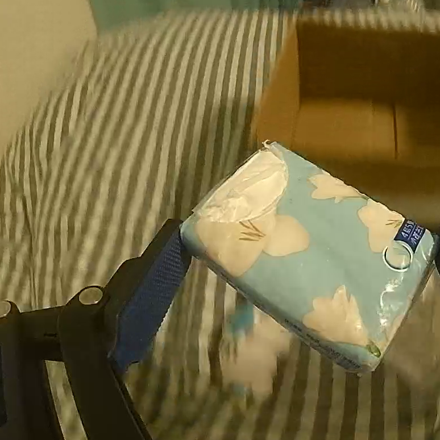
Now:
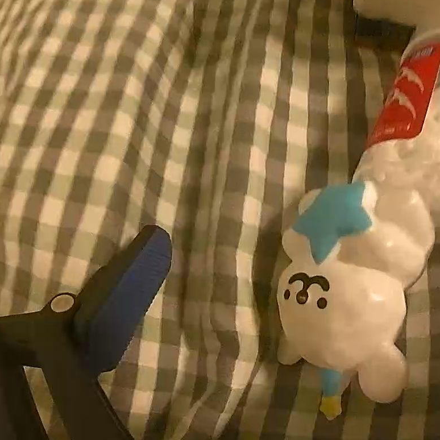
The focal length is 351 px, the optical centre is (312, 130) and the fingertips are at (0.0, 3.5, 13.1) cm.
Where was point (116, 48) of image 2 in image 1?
[131, 229]
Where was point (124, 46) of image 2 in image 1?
[135, 228]
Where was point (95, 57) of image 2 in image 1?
[120, 234]
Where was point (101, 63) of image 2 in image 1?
[124, 239]
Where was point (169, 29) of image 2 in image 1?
[159, 212]
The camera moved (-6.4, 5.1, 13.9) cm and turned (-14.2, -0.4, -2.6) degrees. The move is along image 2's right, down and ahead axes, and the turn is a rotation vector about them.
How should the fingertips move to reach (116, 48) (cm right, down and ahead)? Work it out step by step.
Match in image 1: (131, 229)
Lens distortion: too large to triangulate
Depth ~ 14.9 cm
Right of the camera ~ -9.6 cm
Down from the camera ~ -4.0 cm
Offset = (right, down, depth) - fingertips = (-9.6, -4.0, 14.9) - (0.0, 3.5, 13.1) = (-9.6, -7.5, 1.8) cm
Between the fingers? no
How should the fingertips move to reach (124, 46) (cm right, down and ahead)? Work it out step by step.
Match in image 1: (135, 228)
Lens distortion: too large to triangulate
Depth ~ 15.1 cm
Right of the camera ~ -9.2 cm
Down from the camera ~ -4.1 cm
Offset = (right, down, depth) - fingertips = (-9.2, -4.1, 15.1) - (0.0, 3.5, 13.1) = (-9.2, -7.6, 2.0) cm
Between the fingers? no
